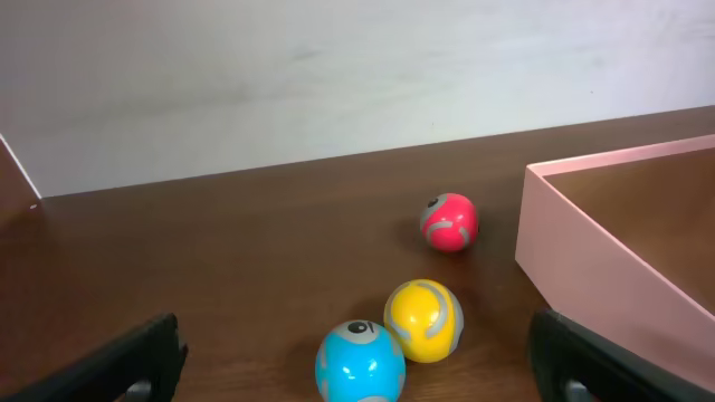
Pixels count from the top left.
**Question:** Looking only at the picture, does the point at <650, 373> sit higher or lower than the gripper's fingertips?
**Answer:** lower

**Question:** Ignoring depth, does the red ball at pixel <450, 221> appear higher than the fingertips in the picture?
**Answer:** yes

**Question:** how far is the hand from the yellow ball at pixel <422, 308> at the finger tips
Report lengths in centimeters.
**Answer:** 16.6

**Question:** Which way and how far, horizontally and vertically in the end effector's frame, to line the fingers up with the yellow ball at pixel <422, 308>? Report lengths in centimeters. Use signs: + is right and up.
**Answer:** +4.4, -10.4

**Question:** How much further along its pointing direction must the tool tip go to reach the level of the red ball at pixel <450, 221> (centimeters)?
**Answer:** 23.4

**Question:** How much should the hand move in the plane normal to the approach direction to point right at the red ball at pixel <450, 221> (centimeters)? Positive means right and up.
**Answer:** +8.8, -9.8

